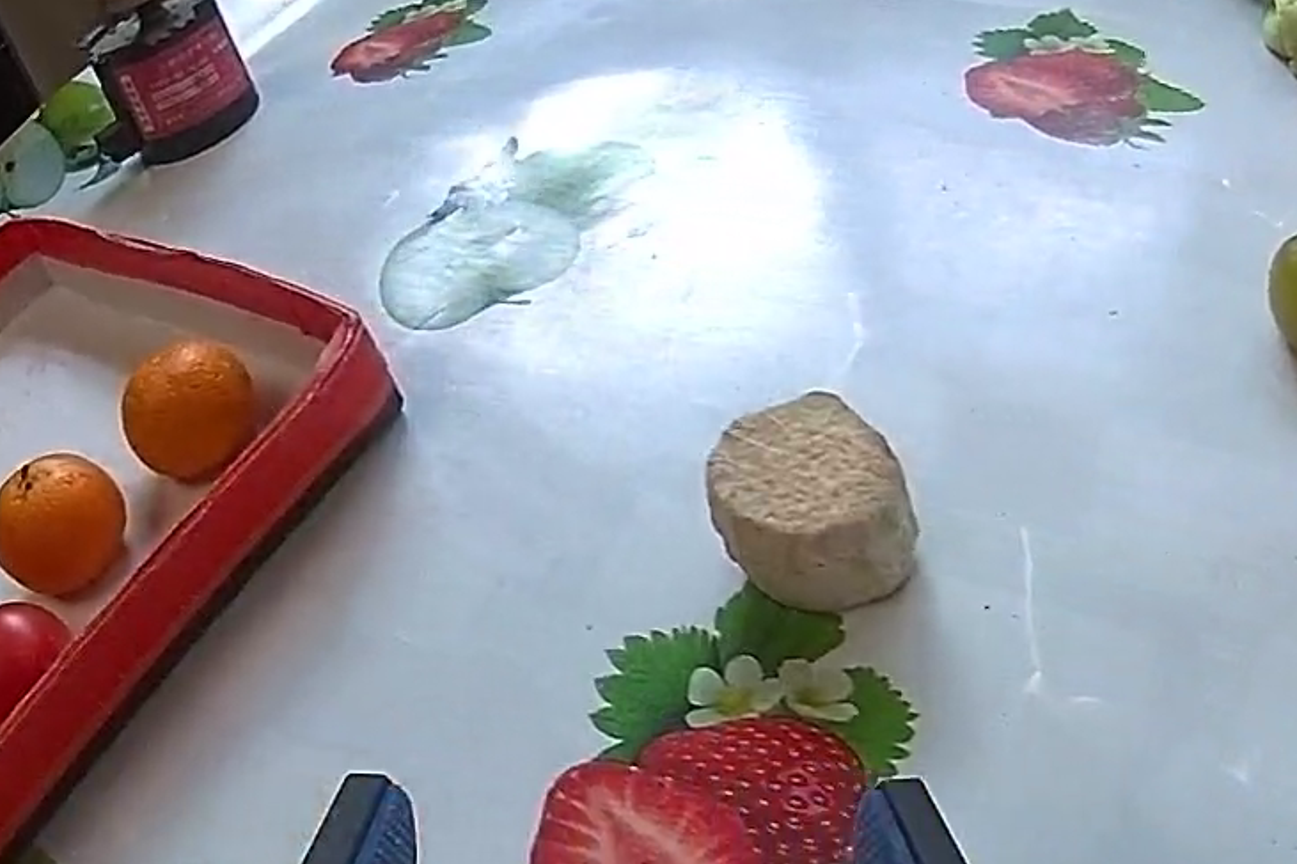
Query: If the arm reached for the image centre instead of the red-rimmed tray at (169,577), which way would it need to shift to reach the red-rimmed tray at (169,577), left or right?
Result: left
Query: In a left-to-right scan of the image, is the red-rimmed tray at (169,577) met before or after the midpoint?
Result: before
